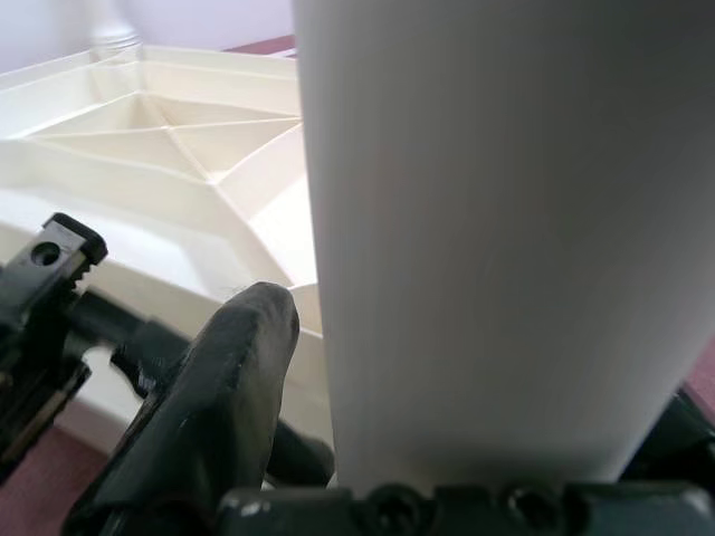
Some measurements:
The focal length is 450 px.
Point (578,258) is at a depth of 2.0 in.
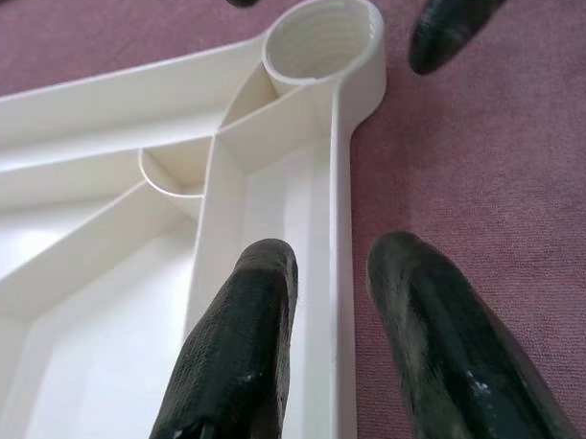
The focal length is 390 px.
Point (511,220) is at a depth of 6.0 in.
